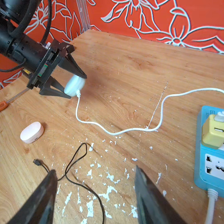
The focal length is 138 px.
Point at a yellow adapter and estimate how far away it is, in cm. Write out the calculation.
Pixel: (215, 134)
Opposite edges: (209, 147), (219, 121)
Size in pixels = sqrt((219 - 209)^2 + (147 - 121)^2) = 28 px
Physical size ≈ 4.9 cm
Depth = focal length * physical size / size in pixels = 138 * 4.9 / 28 = 24.2 cm
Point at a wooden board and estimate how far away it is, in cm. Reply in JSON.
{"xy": [138, 63], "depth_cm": 51.6}
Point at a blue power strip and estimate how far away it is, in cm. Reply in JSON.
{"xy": [216, 175], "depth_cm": 22.9}
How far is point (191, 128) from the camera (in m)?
0.317
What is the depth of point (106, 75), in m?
0.506
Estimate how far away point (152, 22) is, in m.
0.582
